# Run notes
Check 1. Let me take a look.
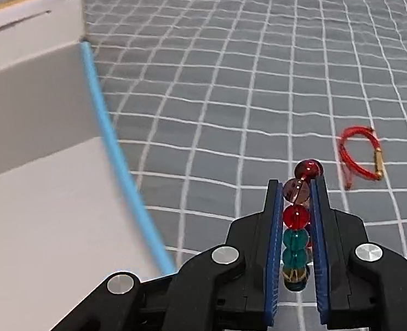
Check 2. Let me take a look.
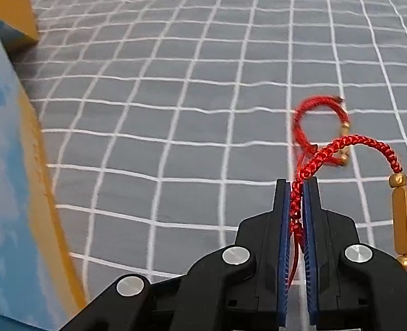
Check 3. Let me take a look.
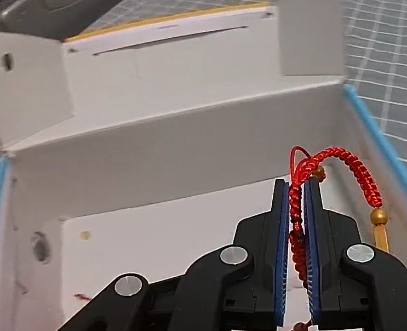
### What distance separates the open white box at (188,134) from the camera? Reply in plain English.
About 300 millimetres from the camera.

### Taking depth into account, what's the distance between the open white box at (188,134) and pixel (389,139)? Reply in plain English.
Close to 251 millimetres.

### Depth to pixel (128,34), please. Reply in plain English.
The depth is 472 millimetres.

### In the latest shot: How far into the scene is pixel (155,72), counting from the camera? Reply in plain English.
Maybe 491 millimetres.

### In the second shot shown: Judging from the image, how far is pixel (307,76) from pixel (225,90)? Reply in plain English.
Roughly 82 millimetres.

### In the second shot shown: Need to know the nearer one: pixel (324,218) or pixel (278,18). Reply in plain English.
The nearer one is pixel (324,218).

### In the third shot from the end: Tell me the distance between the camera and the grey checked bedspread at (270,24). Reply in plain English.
It's roughly 519 millimetres from the lens.

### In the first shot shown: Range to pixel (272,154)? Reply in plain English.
About 344 millimetres from the camera.

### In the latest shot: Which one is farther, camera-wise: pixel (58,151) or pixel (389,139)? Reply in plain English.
I think pixel (389,139).

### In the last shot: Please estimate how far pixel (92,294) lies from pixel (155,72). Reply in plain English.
It comes to 321 millimetres.

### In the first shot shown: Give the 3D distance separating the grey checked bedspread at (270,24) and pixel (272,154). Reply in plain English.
Somewhere around 286 millimetres.

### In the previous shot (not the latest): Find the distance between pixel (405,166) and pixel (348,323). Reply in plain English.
It comes to 211 millimetres.

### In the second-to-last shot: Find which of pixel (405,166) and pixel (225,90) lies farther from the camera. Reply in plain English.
Pixel (225,90) is further away.

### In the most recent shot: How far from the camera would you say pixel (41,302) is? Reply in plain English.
Its depth is about 282 millimetres.

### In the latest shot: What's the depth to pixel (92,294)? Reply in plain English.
About 318 millimetres.

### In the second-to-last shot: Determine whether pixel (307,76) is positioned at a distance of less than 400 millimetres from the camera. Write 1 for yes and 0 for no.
1

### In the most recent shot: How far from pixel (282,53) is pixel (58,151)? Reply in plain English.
Best guess: 352 millimetres.

